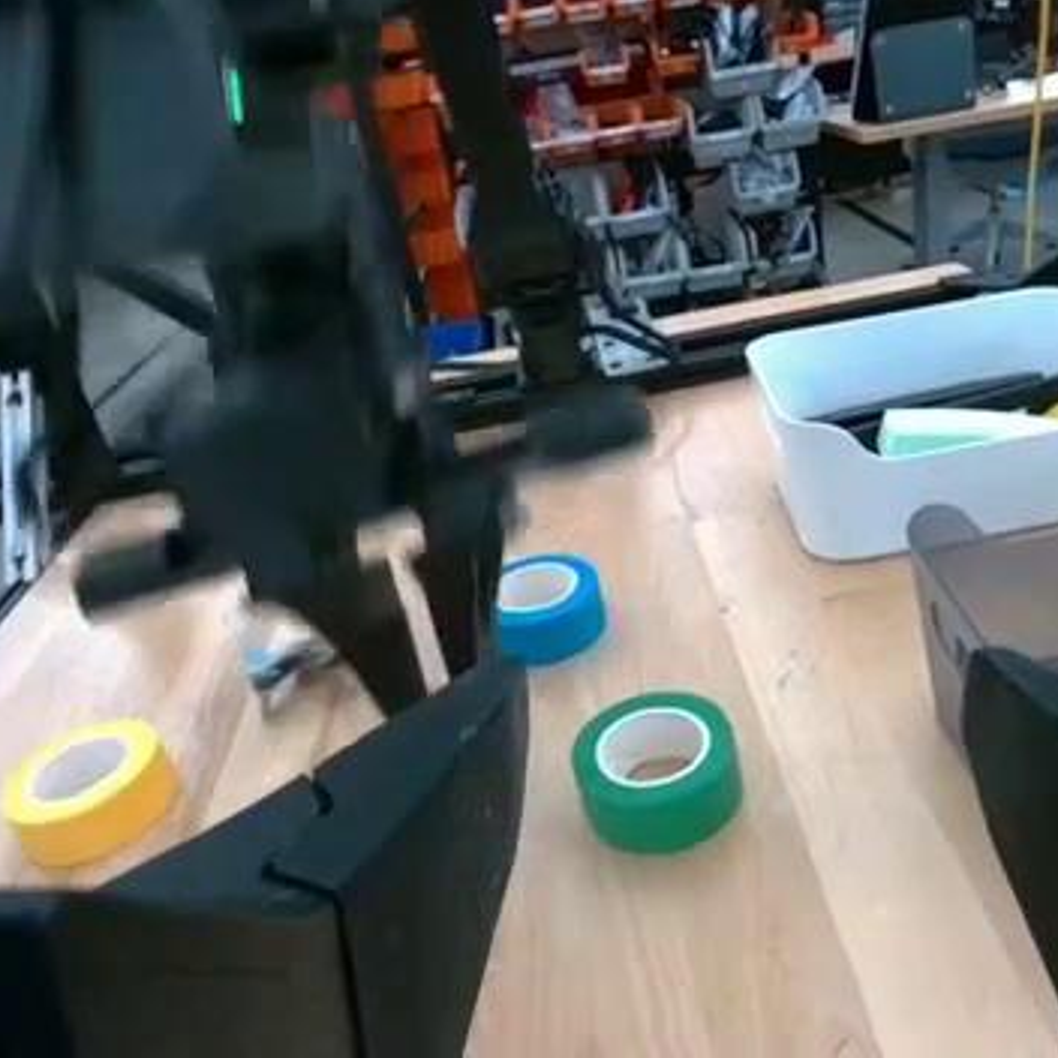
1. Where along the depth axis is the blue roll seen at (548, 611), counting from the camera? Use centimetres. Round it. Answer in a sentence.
From the lens, the blue roll seen at (548, 611) is about 45 centimetres away.
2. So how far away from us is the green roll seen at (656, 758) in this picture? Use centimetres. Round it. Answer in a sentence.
The green roll seen at (656, 758) lies at roughly 36 centimetres from the camera.
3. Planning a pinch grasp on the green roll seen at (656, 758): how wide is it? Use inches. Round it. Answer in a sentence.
The physical width of the green roll seen at (656, 758) comes out to 2 inches.
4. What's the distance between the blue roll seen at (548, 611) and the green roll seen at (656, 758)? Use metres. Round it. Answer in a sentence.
Measured in 3D, the distance from the blue roll seen at (548, 611) to the green roll seen at (656, 758) is 0.11 metres.
